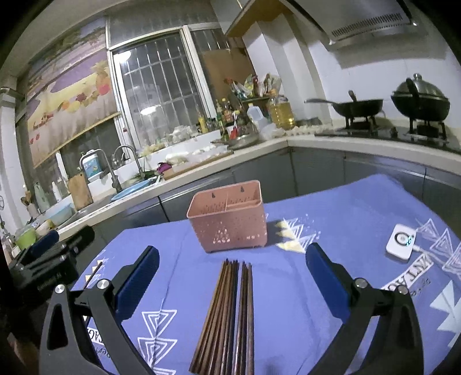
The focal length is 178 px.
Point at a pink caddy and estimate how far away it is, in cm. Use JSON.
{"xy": [230, 216], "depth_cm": 35.2}
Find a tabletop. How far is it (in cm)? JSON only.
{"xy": [331, 231], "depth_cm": 34.5}
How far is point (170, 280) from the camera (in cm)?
34.2
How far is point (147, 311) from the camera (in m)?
0.272
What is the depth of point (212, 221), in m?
0.363
